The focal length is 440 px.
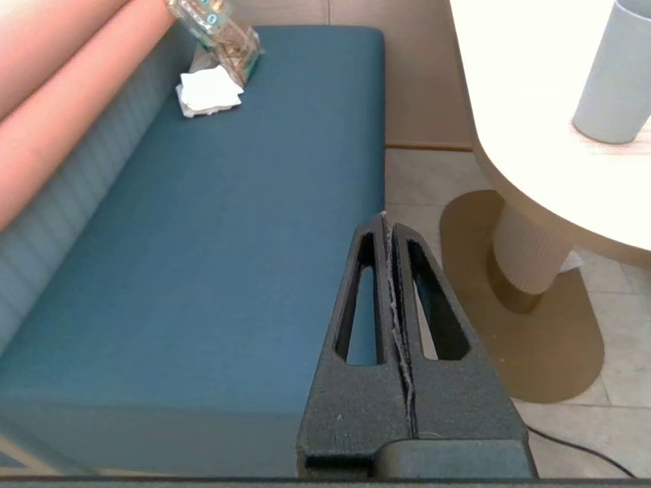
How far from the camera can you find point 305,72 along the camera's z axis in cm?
117.1

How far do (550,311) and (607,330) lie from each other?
15.2 centimetres

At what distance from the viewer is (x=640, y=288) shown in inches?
47.44

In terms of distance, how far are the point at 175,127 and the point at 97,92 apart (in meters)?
0.262

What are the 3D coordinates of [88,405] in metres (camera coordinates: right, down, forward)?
(-0.321, 0.220, 0.612)

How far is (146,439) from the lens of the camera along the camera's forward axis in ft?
2.249

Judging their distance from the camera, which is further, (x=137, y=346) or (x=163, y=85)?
(x=163, y=85)

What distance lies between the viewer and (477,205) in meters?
1.421

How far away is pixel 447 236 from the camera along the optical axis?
4.382 feet

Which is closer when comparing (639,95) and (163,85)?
(639,95)

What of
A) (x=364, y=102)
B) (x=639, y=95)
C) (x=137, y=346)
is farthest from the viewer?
(x=364, y=102)

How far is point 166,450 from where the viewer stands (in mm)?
717

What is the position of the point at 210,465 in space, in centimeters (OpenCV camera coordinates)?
(-19.6, 38.2, 76.4)

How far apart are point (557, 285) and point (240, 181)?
90.7cm

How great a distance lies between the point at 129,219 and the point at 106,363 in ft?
0.942

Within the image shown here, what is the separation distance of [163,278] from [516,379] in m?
0.820

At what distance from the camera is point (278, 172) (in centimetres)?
88.9

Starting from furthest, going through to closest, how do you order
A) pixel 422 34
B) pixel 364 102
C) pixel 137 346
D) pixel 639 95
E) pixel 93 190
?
1. pixel 422 34
2. pixel 364 102
3. pixel 93 190
4. pixel 137 346
5. pixel 639 95

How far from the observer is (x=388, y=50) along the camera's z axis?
1498mm

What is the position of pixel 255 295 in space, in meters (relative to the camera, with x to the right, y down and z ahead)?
(-0.105, 0.078, 0.684)

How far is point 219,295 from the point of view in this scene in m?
0.686

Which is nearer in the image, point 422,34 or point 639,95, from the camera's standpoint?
point 639,95

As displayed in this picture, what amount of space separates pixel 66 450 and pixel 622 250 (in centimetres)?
87.5
